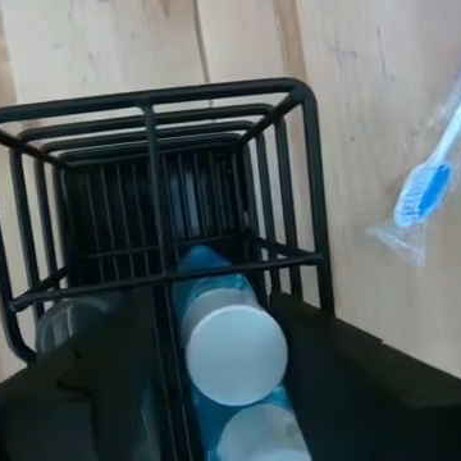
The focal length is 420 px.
Robot self-check: advance 4 centimeters in gripper direction; still short of the toothbrush at x=424, y=185?
a) No
b) Yes
b)
Relative to the hand, does the toothbrush at x=424, y=185 fall on the left or right?
a) left
b) right
b)
From the end effector's own viewpoint, up or down to point at the toothbrush at x=424, y=185?
a) down
b) up
b)
